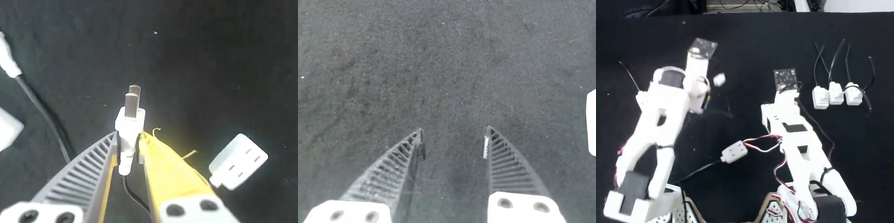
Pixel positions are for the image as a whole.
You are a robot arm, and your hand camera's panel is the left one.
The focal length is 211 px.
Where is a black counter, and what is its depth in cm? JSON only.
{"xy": [223, 56], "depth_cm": 19.9}
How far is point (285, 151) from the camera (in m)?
0.210
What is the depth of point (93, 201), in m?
0.080
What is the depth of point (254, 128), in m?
0.207
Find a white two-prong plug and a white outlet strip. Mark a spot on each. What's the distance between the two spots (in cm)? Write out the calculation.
White two-prong plug: pixel (129, 122), depth ~ 12.3 cm
White outlet strip: pixel (238, 161), depth ~ 19.7 cm
Difference across the image ~ 10.5 cm
Depth difference = 19.7 - 12.3 = 7.4 cm
Distance = sqrt(difference across the image**2 + depth difference**2) = sqrt(10.5**2 + 7.4**2) = 12.8 cm
